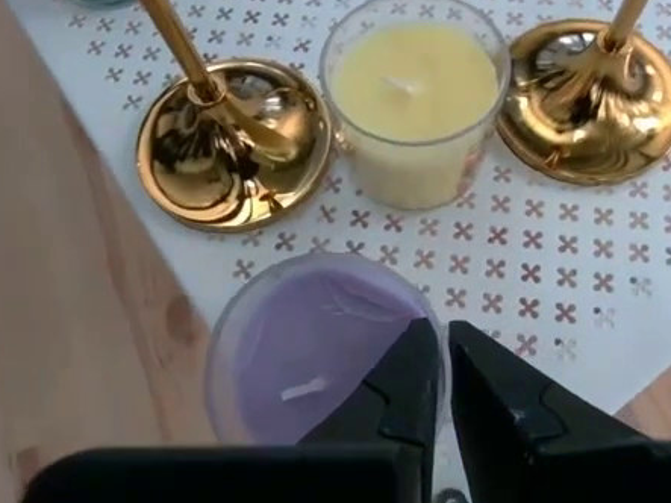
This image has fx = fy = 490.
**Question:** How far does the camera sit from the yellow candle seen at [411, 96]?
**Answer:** From the viewpoint of this photo, the yellow candle seen at [411, 96] is 133 mm away.

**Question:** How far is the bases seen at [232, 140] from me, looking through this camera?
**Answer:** The depth of the bases seen at [232, 140] is 158 mm.

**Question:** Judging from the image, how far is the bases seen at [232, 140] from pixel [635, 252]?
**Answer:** From the bases seen at [232, 140] to pixel [635, 252] it is 131 mm.

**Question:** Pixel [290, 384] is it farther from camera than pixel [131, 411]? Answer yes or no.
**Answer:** No.

